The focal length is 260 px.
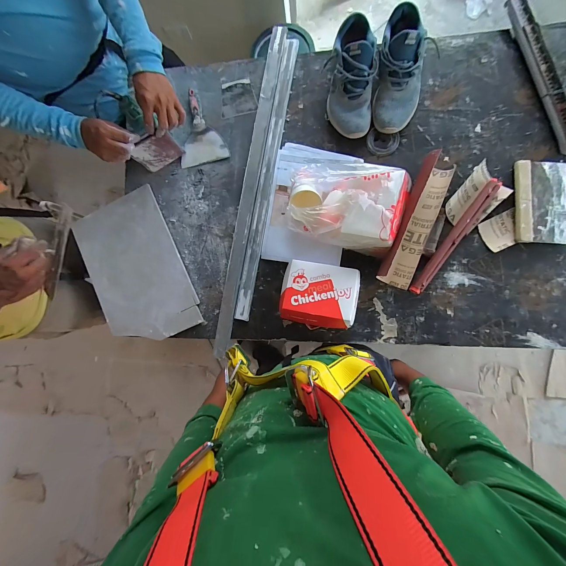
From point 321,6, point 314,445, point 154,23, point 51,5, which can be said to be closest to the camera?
point 314,445

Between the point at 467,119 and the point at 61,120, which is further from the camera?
the point at 467,119

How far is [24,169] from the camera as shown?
5.600ft

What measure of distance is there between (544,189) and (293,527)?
83.2 centimetres

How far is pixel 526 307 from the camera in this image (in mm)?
609

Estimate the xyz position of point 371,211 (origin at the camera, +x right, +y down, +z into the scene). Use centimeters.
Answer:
(18.0, -14.5, 52.9)

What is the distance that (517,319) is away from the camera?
1.995 ft

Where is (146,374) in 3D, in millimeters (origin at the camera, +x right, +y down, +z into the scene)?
(-807, 540, 1537)

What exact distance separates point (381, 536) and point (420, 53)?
0.837 m

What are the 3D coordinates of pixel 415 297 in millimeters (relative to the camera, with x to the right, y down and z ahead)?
(328, 36, 644)

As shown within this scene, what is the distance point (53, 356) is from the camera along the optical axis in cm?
165.6

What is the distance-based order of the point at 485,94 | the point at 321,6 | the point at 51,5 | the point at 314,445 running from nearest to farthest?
the point at 314,445 < the point at 51,5 < the point at 485,94 < the point at 321,6

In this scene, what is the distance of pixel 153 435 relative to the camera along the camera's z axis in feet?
4.965

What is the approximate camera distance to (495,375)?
1.295 m

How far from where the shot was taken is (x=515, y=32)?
63.5cm

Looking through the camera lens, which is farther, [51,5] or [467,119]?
[467,119]

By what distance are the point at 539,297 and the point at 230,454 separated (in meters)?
0.737

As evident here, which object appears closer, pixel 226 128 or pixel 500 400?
pixel 226 128

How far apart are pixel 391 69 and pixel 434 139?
0.194m

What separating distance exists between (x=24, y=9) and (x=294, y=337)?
855mm

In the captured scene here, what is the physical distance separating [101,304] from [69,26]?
632 mm

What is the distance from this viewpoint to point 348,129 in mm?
646

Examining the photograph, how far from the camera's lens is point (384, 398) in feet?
1.379
